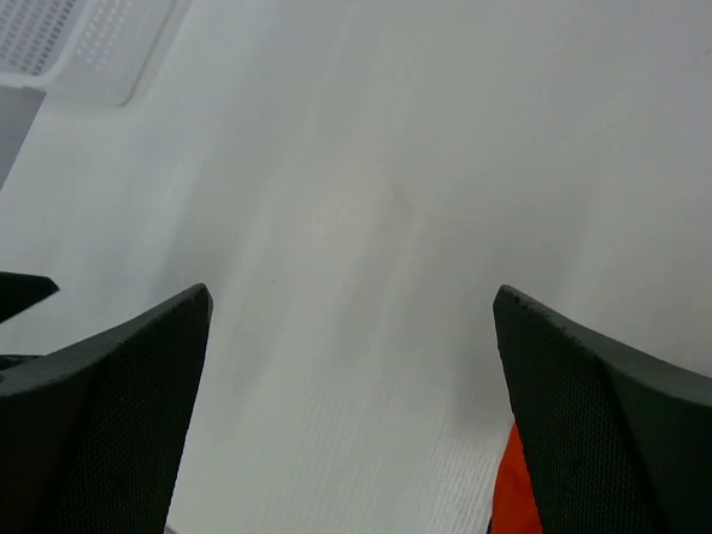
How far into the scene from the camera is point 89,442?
76 mm

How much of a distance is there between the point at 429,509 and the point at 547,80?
37.0cm

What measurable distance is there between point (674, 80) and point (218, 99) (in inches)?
18.64

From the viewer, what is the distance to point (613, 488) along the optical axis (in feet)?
0.267

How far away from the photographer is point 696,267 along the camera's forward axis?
31.7 cm

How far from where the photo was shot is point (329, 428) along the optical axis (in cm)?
38.7

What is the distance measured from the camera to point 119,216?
567mm

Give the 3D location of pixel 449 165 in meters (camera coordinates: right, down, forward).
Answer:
(0.084, -0.091, 0.422)

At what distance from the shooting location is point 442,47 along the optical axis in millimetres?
475

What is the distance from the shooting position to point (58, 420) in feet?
0.226

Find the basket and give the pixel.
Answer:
(68, 35)

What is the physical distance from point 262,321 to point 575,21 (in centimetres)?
40.0

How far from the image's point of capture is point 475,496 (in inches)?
12.88

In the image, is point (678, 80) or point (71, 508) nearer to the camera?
point (71, 508)

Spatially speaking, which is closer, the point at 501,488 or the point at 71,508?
the point at 71,508

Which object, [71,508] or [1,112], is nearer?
[71,508]

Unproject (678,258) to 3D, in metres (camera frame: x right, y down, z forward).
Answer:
(0.224, -0.006, 0.323)

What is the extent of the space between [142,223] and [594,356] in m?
0.556
